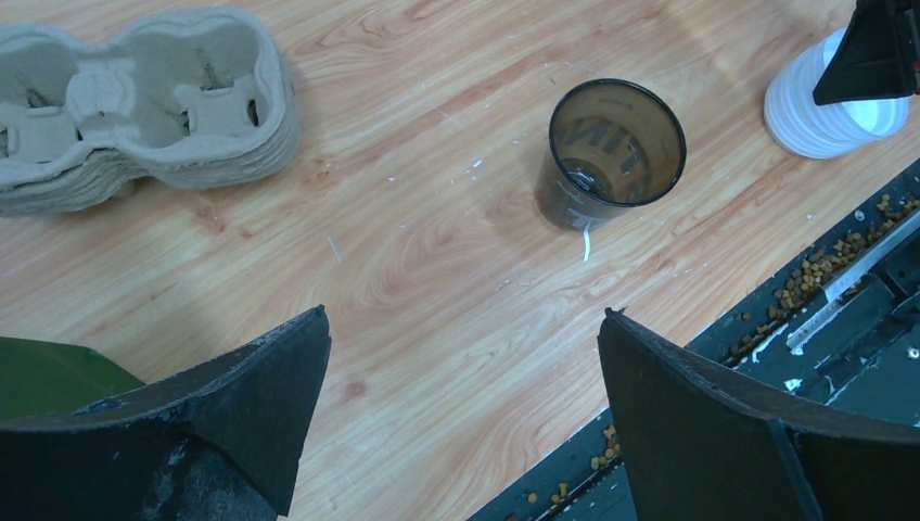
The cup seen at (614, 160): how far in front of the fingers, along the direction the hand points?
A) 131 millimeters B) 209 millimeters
B
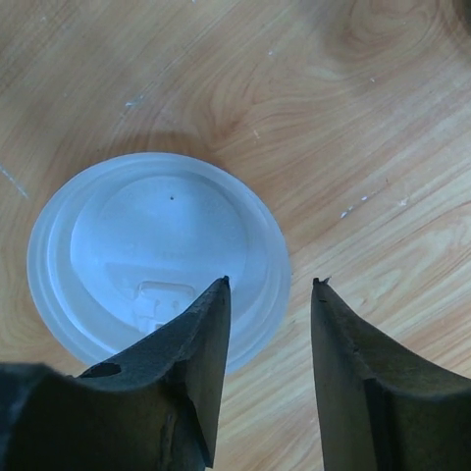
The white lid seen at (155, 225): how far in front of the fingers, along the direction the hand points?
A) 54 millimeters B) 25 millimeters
B
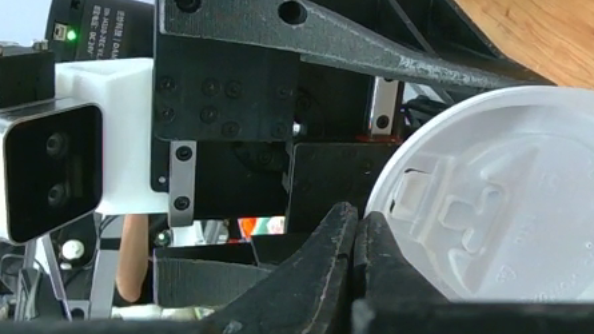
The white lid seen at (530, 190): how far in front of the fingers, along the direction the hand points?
11 millimeters
